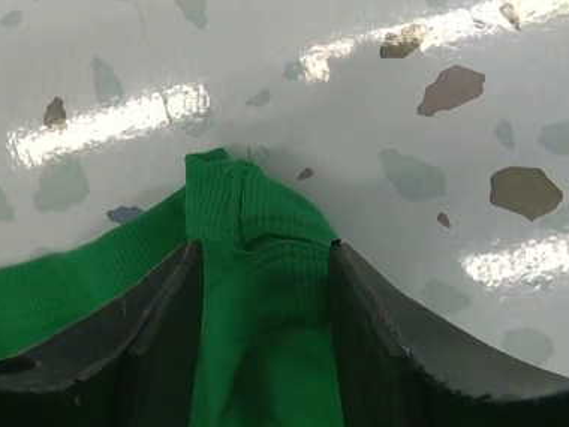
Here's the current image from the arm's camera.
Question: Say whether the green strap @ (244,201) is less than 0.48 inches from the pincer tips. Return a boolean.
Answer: false

